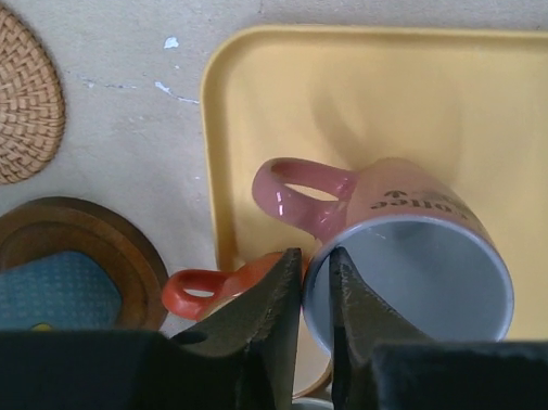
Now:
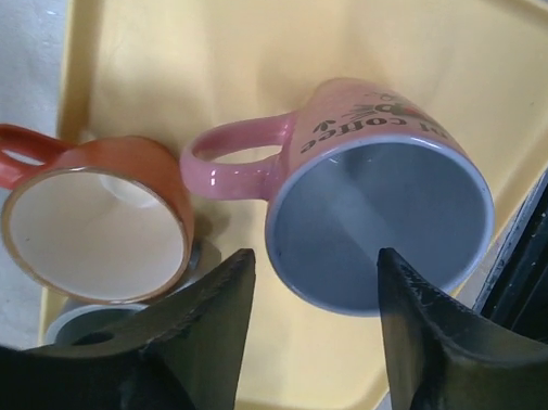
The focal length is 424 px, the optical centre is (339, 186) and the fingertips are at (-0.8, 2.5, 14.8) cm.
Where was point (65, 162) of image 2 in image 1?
[227, 289]
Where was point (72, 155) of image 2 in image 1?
[231, 282]
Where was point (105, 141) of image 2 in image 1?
[252, 264]
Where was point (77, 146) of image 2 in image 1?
[233, 274]
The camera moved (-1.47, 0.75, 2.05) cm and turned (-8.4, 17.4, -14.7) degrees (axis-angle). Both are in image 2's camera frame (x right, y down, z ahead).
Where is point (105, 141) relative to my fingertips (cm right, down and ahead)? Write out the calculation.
In image 1: (252, 264)
Lens distortion: small
Corrected for the turn = (252, 264) rotated by (8.4, -17.4, 14.7) degrees = (96, 162)
Shift in y = 162 - 141 = 21 px
Pixels from centre = 162 - 186 = -24 px
Depth = (focal length * move down - pixels from centre * move ahead) / shift = (424 * 0.75 - (-24) * 2.05) / 21 = (318 - (-49.2)) / 21 = 367.2 / 21 = 17.5 cm
Right of the camera = (x - centre x) * depth / focal length = (105 - 339) * 17.5 / 424 = -9.7 cm
Down from the camera = (y - centre y) * depth / focal length = (141 - 186) * 17.5 / 424 = -1.9 cm
From the fingertips = (right, down, depth) - fingertips = (-9.7, -1.9, 17.5) - (-0.8, 2.5, 14.8) = (-8.9, -4.4, 2.7) cm
Between the fingers? no
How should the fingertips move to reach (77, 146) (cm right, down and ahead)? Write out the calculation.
In image 1: (233, 274)
Lens distortion: small
Corrected for the turn = (233, 274) rotated by (8.4, -17.4, 14.7) degrees = (70, 167)
Shift in y = 167 - 146 = 21 px
Pixels from centre = 167 - 186 = -19 px
Depth = (focal length * move down - pixels from centre * move ahead) / shift = (424 * 0.75 - (-19) * 2.05) / 21 = (318 - (-38.95)) / 21 = 356.95 / 21 = 17.0 cm
Right of the camera ~ -10.7 cm
Down from the camera ~ -1.6 cm
From the fingertips = (right, down, depth) - fingertips = (-10.7, -1.6, 17.0) - (-0.8, 2.5, 14.8) = (-9.9, -4.1, 2.2) cm
Between the fingers? no
